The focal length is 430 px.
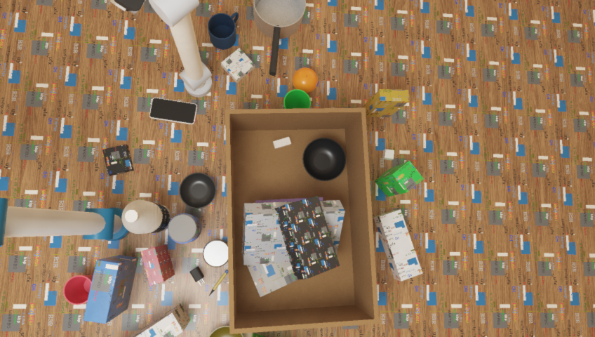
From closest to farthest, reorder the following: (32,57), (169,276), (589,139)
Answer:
(169,276) → (32,57) → (589,139)

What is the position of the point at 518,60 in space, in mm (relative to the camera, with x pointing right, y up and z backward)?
(800, 393, -1574)

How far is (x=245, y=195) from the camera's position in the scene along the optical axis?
4.578 feet

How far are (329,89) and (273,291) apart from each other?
2.259ft

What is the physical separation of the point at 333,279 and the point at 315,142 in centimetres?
44.2

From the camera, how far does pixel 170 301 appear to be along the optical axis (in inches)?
52.34

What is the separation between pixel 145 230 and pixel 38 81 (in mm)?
659

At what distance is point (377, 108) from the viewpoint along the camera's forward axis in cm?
137.2

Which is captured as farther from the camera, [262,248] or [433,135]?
[433,135]

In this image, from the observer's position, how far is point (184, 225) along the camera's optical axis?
4.111 ft

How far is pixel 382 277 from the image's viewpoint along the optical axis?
141.3 centimetres

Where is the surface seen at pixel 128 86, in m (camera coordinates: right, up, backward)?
(-0.546, 0.267, -1.403)

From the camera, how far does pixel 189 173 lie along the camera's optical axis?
4.551 feet

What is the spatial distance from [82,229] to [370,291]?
2.511 feet

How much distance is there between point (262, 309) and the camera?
1.354m

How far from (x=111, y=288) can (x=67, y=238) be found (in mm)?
310

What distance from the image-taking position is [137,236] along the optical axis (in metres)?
1.344

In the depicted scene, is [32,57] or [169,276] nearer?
[169,276]

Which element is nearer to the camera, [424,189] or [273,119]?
[273,119]

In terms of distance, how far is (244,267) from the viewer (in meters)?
1.365

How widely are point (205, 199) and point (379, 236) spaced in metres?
0.577

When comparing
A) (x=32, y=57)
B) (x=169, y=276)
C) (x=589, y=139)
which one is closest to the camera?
(x=169, y=276)

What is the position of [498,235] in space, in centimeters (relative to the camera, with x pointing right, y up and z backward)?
(68.4, -22.8, -147.6)
